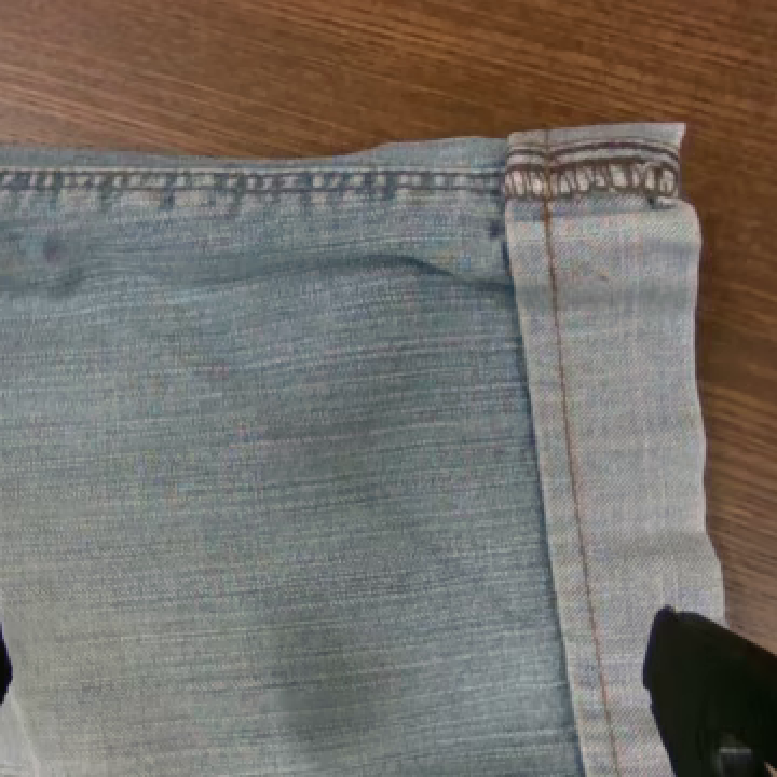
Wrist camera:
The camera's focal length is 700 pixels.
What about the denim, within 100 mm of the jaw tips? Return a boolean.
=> True
